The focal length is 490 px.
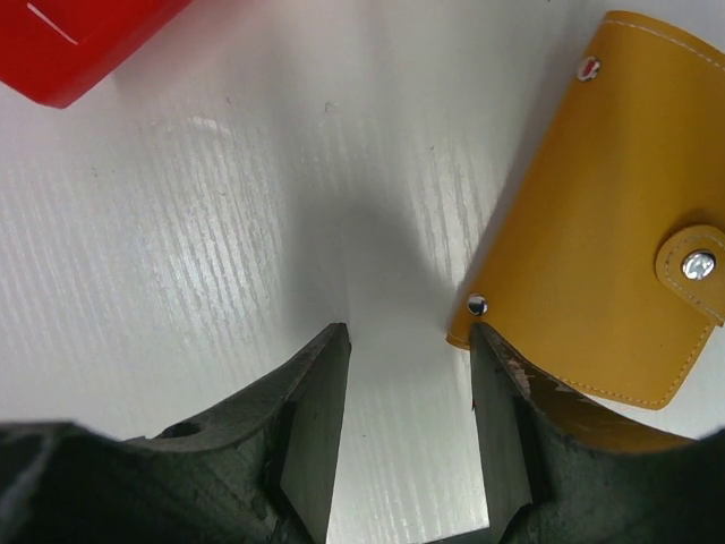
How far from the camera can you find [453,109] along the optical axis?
0.140 meters

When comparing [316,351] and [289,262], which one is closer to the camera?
[316,351]

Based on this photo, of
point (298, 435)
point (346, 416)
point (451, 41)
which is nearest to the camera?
point (298, 435)

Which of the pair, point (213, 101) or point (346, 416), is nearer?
point (213, 101)

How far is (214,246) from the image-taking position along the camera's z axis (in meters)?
0.145

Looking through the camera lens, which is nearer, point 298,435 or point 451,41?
point 298,435

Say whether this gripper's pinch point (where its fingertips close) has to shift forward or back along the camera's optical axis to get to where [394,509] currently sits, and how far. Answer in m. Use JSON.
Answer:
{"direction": "forward", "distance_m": 0.020}

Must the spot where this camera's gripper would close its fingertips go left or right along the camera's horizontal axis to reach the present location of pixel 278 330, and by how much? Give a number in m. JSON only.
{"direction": "left", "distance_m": 0.039}

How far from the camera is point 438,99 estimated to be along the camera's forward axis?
0.139 meters

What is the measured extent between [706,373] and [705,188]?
7.6 centimetres

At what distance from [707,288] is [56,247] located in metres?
0.187

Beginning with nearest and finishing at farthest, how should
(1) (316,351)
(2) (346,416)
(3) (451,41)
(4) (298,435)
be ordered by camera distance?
(4) (298,435) < (1) (316,351) < (3) (451,41) < (2) (346,416)

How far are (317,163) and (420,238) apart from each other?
0.037 m

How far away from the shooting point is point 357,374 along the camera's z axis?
0.157 metres

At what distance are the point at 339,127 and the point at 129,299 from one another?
78 millimetres

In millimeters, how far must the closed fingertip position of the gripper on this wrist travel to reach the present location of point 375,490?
59

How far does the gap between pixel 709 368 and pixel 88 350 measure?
0.674ft

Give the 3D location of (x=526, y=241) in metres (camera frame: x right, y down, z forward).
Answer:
(0.049, -0.009, 0.141)

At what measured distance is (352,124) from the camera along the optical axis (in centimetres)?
14.0

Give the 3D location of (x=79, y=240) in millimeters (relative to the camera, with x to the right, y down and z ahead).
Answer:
(-77, -9, 143)

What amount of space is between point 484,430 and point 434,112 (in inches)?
3.47

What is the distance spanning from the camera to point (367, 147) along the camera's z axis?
0.464 ft

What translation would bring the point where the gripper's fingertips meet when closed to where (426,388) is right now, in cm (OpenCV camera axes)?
(0.7, 1.9, 1.1)

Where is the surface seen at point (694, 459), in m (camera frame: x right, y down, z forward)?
(0.025, 0.014, 0.034)

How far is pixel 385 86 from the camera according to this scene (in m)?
0.138

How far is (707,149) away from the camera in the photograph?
125 mm

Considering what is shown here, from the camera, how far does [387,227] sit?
147 millimetres
